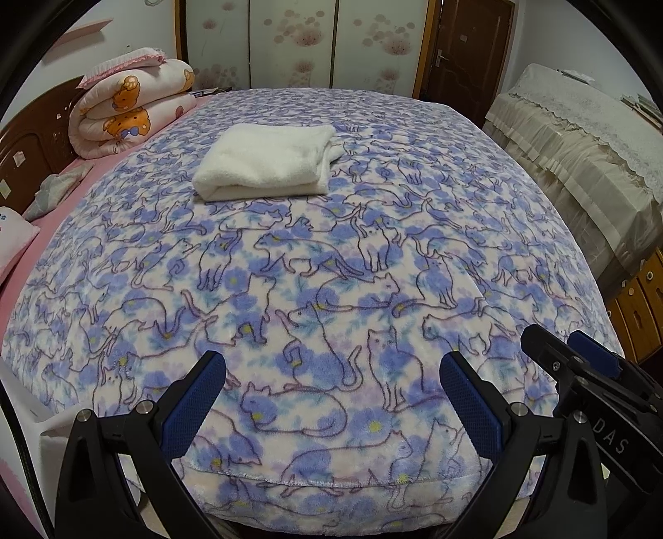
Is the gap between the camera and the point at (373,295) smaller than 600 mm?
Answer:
yes
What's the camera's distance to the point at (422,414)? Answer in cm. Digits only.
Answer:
24.4
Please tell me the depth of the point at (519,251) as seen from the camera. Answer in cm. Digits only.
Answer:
41.2
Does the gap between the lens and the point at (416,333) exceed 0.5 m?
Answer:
no
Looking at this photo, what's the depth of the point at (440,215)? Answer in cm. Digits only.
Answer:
46.5
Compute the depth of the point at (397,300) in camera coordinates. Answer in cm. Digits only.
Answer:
33.1
